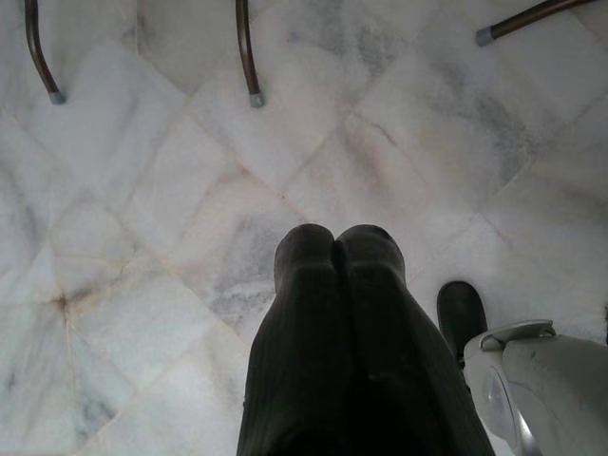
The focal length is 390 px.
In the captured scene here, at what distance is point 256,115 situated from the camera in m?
0.69

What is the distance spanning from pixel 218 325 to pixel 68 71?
63.4 centimetres

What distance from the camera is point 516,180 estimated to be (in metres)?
0.60

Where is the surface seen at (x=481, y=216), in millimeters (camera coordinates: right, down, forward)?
(277, -19, 607)

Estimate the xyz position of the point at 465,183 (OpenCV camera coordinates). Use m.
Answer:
(0.254, -0.071, 0.614)

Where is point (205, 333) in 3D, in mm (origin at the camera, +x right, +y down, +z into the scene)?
(-184, 193, 700)

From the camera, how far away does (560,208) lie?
584 millimetres

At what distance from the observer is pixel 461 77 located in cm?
62.3

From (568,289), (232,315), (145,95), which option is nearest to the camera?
(568,289)

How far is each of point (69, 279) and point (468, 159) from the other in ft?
2.60

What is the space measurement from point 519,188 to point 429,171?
13.8cm

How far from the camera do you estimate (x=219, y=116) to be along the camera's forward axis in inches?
27.95

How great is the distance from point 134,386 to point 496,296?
0.67 metres

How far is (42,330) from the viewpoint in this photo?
795 millimetres

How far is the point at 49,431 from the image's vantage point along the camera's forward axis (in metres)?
0.78

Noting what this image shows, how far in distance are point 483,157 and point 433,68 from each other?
0.551 ft

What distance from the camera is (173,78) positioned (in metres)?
0.74

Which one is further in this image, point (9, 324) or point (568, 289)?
point (9, 324)

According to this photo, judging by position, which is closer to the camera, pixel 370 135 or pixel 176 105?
pixel 370 135

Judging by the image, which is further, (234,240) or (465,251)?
(234,240)

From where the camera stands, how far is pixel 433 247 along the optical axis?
24.43 inches

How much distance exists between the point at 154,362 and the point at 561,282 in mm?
711

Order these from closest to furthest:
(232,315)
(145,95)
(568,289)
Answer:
1. (568,289)
2. (232,315)
3. (145,95)
